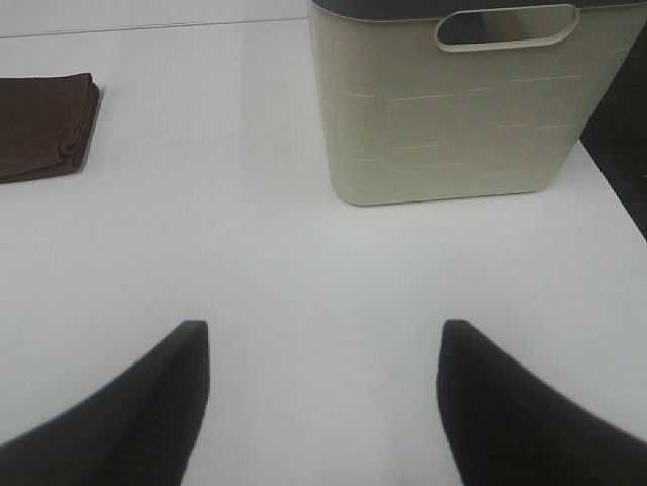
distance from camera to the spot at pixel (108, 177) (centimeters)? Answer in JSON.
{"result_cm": 50.3}
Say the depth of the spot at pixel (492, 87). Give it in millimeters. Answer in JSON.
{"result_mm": 366}
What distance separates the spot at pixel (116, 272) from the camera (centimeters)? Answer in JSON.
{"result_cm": 43.0}
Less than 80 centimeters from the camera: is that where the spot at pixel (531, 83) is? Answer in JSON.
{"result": true}
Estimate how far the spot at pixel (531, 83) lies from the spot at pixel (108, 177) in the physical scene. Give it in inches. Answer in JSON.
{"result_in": 15.4}
